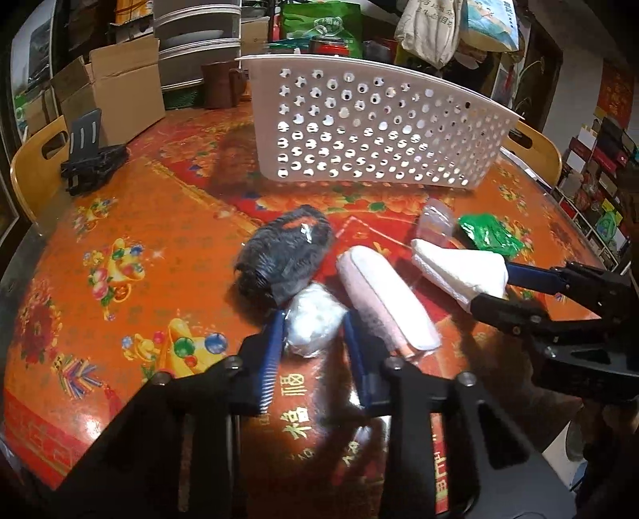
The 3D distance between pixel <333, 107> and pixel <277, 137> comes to 5 cm.
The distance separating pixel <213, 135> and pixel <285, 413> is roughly 38 cm.
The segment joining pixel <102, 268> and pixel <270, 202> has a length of 17 cm.
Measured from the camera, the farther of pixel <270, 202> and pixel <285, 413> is pixel <270, 202>.
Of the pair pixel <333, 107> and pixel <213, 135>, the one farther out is pixel <213, 135>.
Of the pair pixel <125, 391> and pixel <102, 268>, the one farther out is pixel <102, 268>.
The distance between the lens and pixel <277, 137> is 18 cm.
